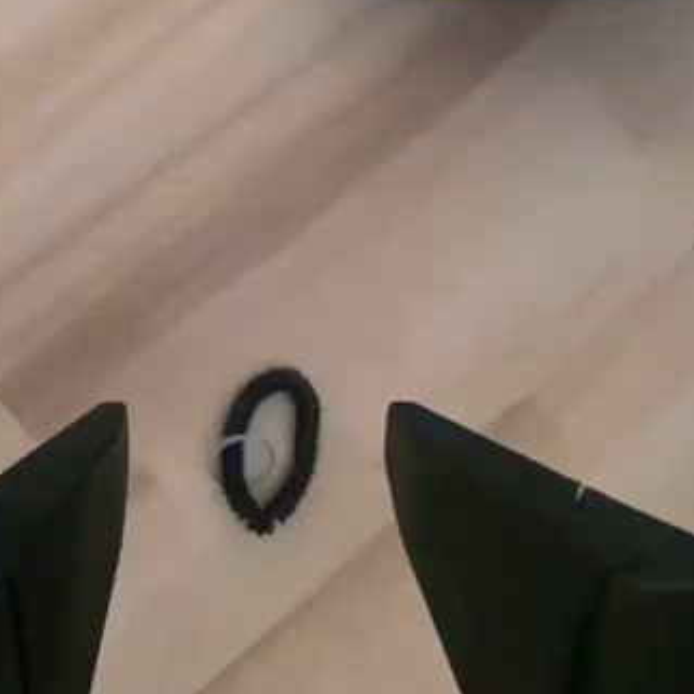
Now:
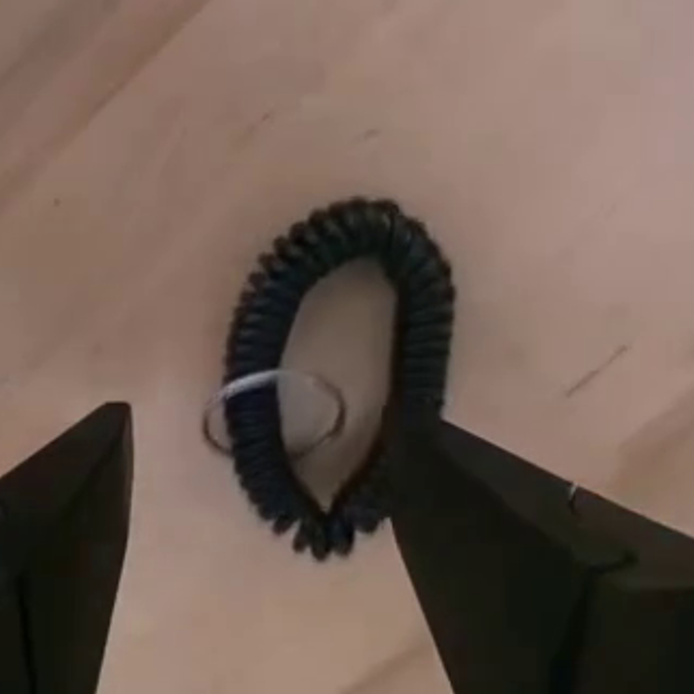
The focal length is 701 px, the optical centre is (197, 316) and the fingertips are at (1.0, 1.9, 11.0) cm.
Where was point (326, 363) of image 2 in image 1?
[265, 438]
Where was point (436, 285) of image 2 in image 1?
[313, 405]
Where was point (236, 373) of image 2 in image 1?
[226, 437]
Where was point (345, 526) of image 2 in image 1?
[270, 518]
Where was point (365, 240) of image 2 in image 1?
[283, 384]
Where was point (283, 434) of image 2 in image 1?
[244, 469]
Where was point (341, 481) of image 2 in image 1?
[271, 495]
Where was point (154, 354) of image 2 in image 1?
[184, 431]
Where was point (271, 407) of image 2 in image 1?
[240, 454]
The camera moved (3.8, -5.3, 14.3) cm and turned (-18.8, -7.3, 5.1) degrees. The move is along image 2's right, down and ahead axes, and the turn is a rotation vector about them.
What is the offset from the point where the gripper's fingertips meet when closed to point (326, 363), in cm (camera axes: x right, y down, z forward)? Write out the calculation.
Same point in image 1: (265, 438)
Lens distortion: small
Corrected for the turn = (265, 438) rotated by (18.8, 7.3, -5.1) degrees = (358, 195)
Parallax in y = 195 − 363 = -168 px
Pixels from centre = 195 − 316 = -121 px
Depth = (focal length × move down − pixels from centre × move ahead) / parallax = (701 × (-5.3) − (-121) × 14.3) / (-168) = (-3715.3 − (-1730.3)) / (-168) = -1985 / (-168) = 11.8 cm
Right of the camera = (x − centre x) × depth / focal length = (326 − 197) × 11.8 / 701 = 2.2 cm
Down from the camera = (y − centre y) × depth / focal length = (363 − 316) × 11.8 / 701 = 0.8 cm
Offset = (right, down, depth) − fingertips = (2.2, 0.8, 11.8) − (1.0, 1.9, 11.0) = (1.2, -1.1, 0.8) cm
Would closing now pinch that exact spot? maybe
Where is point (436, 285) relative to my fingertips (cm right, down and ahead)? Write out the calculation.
Same point in image 1: (313, 405)
Lens distortion: small
Corrected for the turn = (313, 405) rotated by (18.8, 7.3, -5.1) degrees = (408, 156)
Parallax in y = 156 − 285 = -129 px
Pixels from centre = 156 − 316 = -160 px
Depth = (focal length × move down − pixels from centre × move ahead) / parallax = (701 × (-5.3) − (-160) × 14.3) / (-129) = (-3715.3 − (-2288)) / (-129) = -1427.3 / (-129) = 11.1 cm
Right of the camera = (x − centre x) × depth / focal length = (436 − 197) × 11.1 / 701 = 3.8 cm
Down from the camera = (y − centre y) × depth / focal length = (285 − 316) × 11.1 / 701 = -0.5 cm
Offset = (right, down, depth) − fingertips = (3.8, -0.5, 11.1) − (1.0, 1.9, 11.0) = (2.8, -2.4, 0.1) cm
Would closing now pinch that exact spot? no
